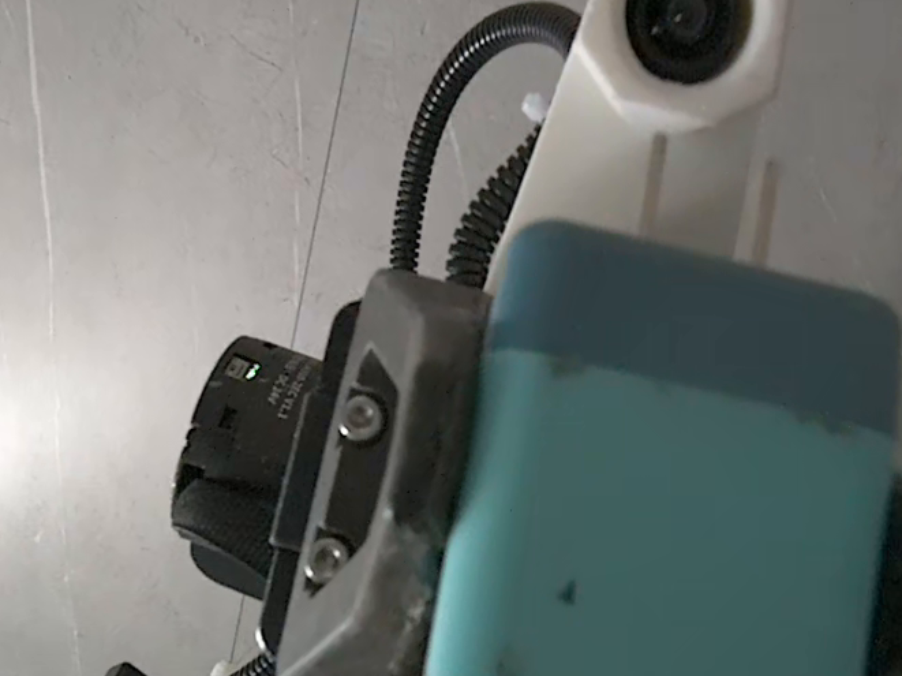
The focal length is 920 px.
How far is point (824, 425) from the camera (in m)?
0.082
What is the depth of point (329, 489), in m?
0.144
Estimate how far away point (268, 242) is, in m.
0.647
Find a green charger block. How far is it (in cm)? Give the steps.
Position in the image: (651, 620)
Endpoints: (467, 470), (880, 551)
Size in pixels = sqrt((880 - 467)**2 + (551 - 470)**2) = 421 px
Real size ~ 3.7 cm
Distance = focal length * real size / size in pixels = 920 * 3.7 / 421 = 8.1 cm
